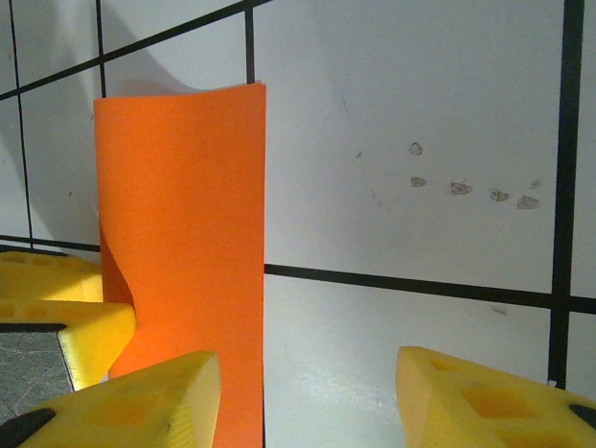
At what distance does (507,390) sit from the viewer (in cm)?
6.8

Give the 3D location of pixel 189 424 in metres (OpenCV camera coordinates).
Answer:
(-0.021, 0.039, 0.072)

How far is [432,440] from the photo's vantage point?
0.068 m

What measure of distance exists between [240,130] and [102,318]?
98mm

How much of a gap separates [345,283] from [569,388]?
0.219 ft

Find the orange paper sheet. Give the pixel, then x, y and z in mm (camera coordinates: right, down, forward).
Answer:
[183,244], at (-51, 9, 167)

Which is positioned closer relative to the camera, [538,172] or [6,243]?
[538,172]

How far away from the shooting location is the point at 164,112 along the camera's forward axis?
16.4 centimetres

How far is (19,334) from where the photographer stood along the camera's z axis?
13.3cm

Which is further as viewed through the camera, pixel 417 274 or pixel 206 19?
pixel 206 19

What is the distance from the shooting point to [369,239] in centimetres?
12.3

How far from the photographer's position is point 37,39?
0.756ft

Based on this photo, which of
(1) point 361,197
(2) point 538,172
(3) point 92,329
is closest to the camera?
(2) point 538,172

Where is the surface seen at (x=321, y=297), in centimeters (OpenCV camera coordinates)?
(0.8, 2.6, 13.5)

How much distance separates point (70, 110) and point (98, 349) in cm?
14.1

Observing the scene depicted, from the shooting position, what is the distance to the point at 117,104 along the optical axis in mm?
174

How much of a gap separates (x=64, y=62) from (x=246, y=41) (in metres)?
0.137

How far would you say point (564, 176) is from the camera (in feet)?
0.306
